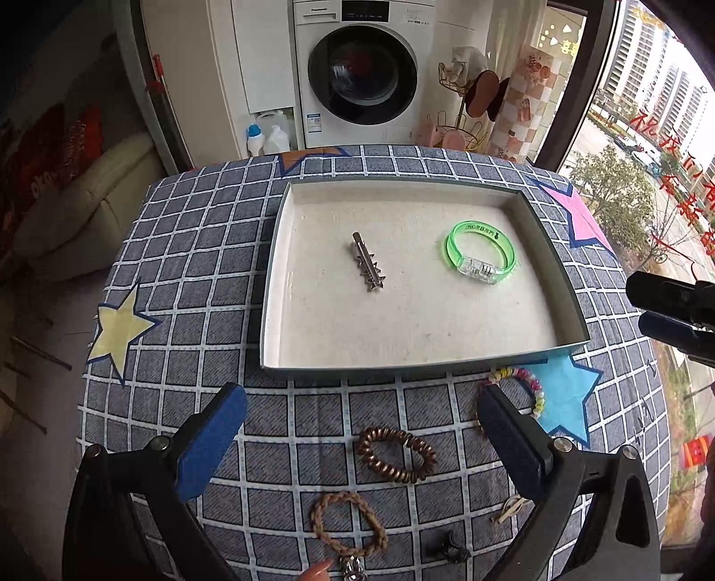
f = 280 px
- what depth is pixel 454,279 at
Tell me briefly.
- Around 25.3 cm.
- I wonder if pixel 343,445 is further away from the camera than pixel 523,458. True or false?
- True
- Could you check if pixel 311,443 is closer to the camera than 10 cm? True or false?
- False
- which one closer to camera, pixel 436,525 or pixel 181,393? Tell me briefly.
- Pixel 436,525 is nearer the lens.
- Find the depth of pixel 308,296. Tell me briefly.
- It's about 24.3 cm away.
